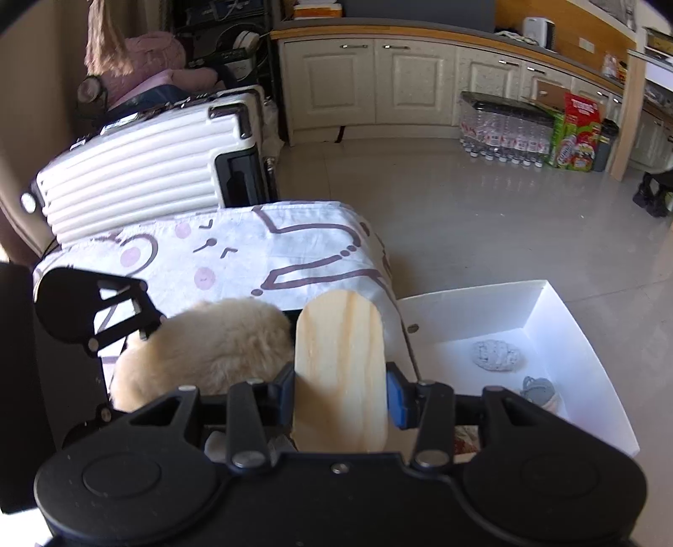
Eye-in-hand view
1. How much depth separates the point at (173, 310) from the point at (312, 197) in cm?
53.5 cm
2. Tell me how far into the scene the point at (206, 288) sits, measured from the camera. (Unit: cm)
36.2 cm
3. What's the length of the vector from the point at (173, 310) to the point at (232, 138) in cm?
26.5 cm
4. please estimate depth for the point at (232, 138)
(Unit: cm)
41.1 cm
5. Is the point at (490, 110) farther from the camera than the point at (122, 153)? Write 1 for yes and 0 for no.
1
